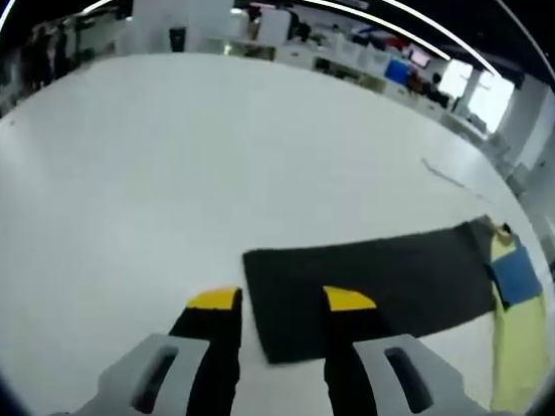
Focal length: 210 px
<question>Need depth of the spot at [149, 45] from the camera. (in meters)</question>
<answer>1.073 metres</answer>
<question>Range to the dark grey sleeve at [381, 280]? (in meters)</question>
<answer>0.162 metres</answer>
<question>Find the distance between the spot at [156, 359] and the camera. (in meters)</question>
<answer>0.049 metres</answer>
<question>Tell me how far into the scene the spot at [279, 308] sits, measured from the camera. (in meters)</question>
<answer>0.135 metres</answer>
<question>Answer this for the image: the spot at [251, 239] closer to the camera than the spot at [288, 57]? Reply YES or NO.</question>
<answer>YES</answer>
<question>Estimate the distance between the camera and the spot at [145, 284]. (in meters)</question>
<answer>0.123 metres</answer>
<question>If I'm looking through this camera, how far away is the spot at [100, 174]? (in meters)</question>
<answer>0.179 metres</answer>
<question>Any idea how far the spot at [288, 57] is from the dark grey sleeve at [381, 280]? (in meters)</question>
<answer>2.194 metres</answer>
